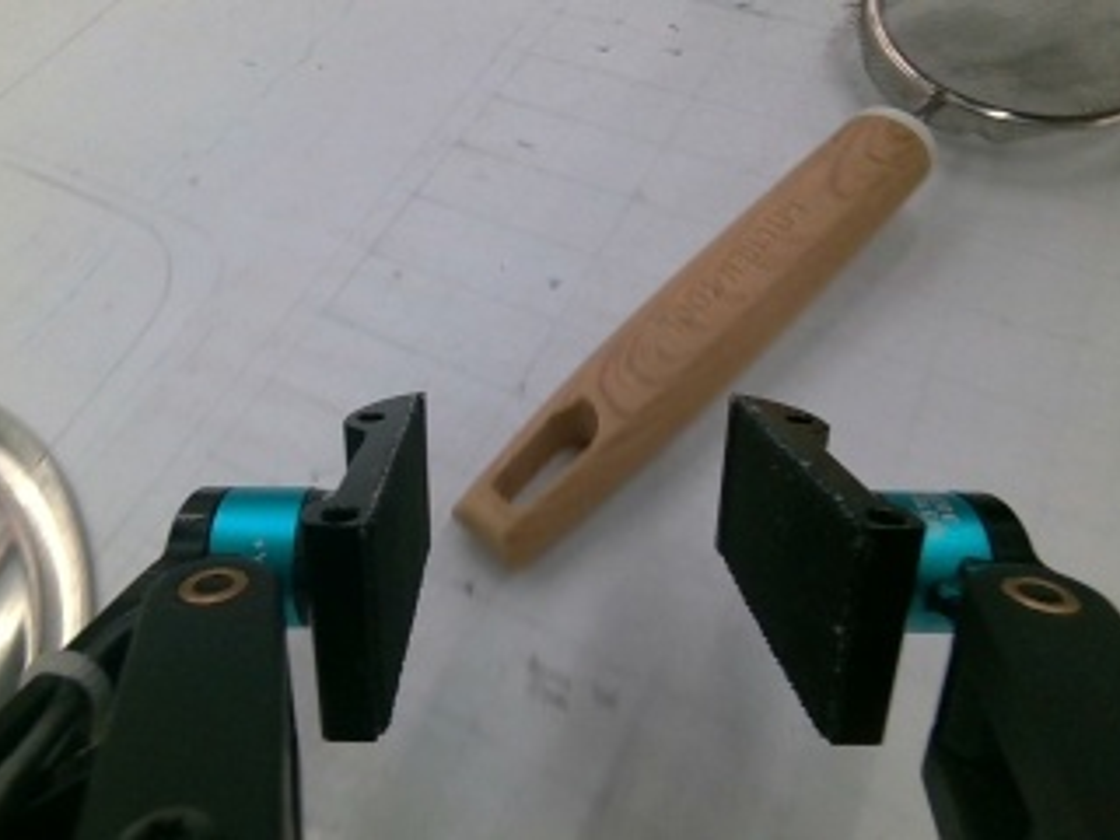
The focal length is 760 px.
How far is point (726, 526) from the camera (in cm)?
10.7
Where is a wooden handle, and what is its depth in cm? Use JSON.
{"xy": [670, 358], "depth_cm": 13.4}
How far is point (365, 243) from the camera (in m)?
0.178
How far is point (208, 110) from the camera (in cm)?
20.7
